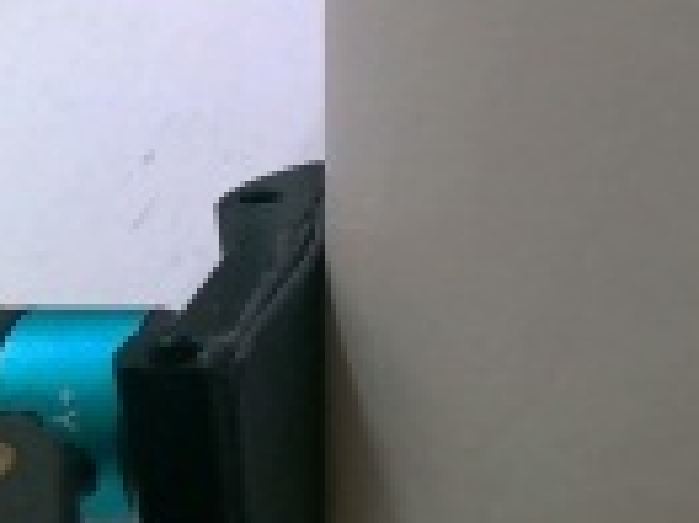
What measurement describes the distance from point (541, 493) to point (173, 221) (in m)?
0.279

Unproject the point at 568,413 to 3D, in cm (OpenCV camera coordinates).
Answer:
(1.5, 1.0, 7.8)

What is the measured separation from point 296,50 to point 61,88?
0.084 meters

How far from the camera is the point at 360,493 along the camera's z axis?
3.57 inches

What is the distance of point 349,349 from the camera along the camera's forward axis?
9.0 cm

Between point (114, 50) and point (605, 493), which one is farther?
point (114, 50)

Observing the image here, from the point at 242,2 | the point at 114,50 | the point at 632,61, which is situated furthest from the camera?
the point at 242,2

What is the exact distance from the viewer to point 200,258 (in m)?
0.335

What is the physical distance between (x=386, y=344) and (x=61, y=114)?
33.0cm

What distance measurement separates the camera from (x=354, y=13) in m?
0.087

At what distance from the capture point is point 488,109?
0.078 metres

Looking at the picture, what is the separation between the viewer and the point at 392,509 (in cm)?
8.8

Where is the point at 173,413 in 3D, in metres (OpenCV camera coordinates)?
(-0.011, 0.010, 0.079)

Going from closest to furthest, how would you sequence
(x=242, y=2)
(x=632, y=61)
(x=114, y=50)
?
1. (x=632, y=61)
2. (x=114, y=50)
3. (x=242, y=2)

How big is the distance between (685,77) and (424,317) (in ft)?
0.083

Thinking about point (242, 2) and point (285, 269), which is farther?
point (242, 2)

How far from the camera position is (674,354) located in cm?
7.5

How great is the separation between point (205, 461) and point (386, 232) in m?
0.020

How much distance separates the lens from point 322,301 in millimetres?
93

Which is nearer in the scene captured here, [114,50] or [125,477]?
[125,477]

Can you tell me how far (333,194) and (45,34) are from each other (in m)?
0.378

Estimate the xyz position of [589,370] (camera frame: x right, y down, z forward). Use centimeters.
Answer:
(1.6, 0.7, 7.7)

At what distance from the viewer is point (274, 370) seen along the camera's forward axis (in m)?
0.084
